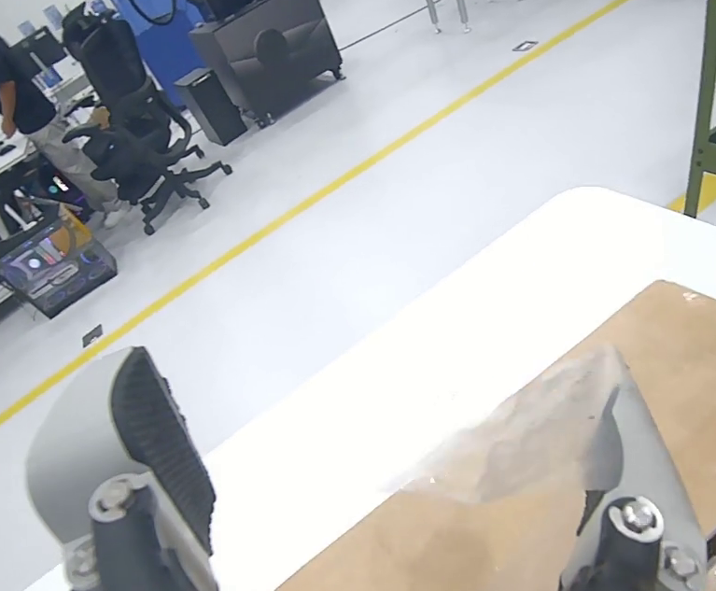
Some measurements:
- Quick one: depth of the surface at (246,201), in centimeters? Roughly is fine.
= 268
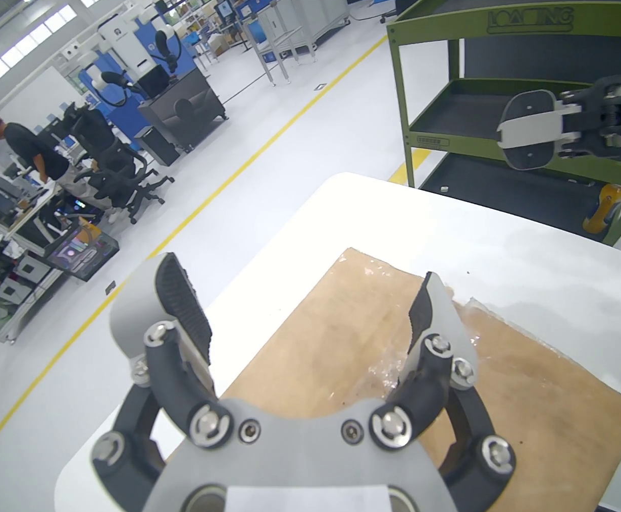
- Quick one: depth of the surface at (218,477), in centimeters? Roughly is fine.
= 5
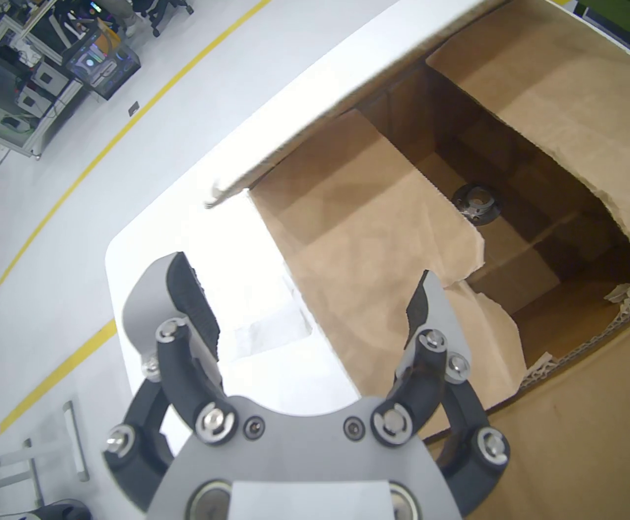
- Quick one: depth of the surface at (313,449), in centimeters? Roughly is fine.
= 5
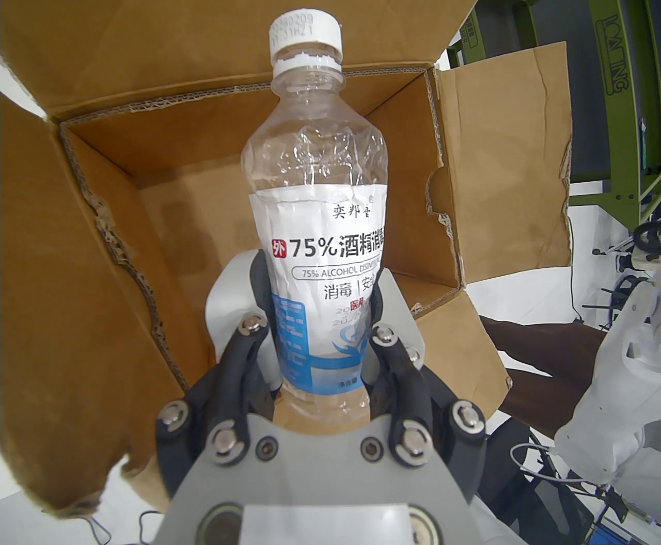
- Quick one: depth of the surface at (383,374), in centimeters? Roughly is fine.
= 8
